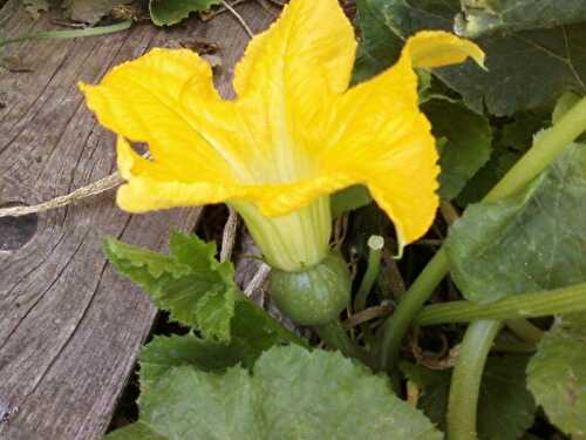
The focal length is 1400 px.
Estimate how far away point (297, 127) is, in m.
0.513
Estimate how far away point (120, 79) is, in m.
0.504
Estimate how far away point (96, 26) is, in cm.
72.2
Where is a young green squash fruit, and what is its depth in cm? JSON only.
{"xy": [313, 291], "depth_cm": 52.2}
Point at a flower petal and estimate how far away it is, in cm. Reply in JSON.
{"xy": [164, 112], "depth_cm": 50.9}
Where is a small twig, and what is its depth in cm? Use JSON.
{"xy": [229, 235], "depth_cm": 62.9}
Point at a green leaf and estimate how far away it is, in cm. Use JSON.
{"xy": [182, 282], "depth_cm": 52.3}
